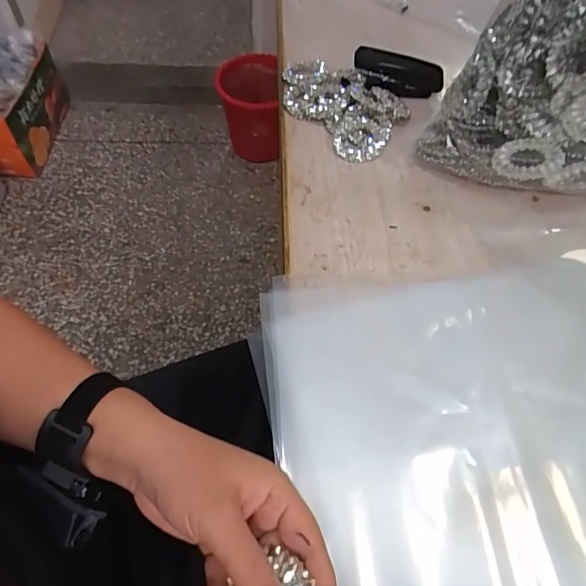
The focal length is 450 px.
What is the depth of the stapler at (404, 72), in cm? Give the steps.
Endpoints: (354, 64), (443, 86)
Real size ≈ 11.2 cm
Apparent size = √((443 − 354)² + (86 − 64)²) = 92 px
Distance = focal length × real size / apparent size = 450 × 11.2 / 92 = 54.8 cm
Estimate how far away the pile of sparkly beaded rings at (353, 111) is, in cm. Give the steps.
Endpoints: (287, 66), (385, 146)
Real size ≈ 15.1 cm
Apparent size = √((385 − 287)² + (146 − 66)²) = 127 px
Distance = focal length × real size / apparent size = 450 × 15.1 / 127 = 53.5 cm
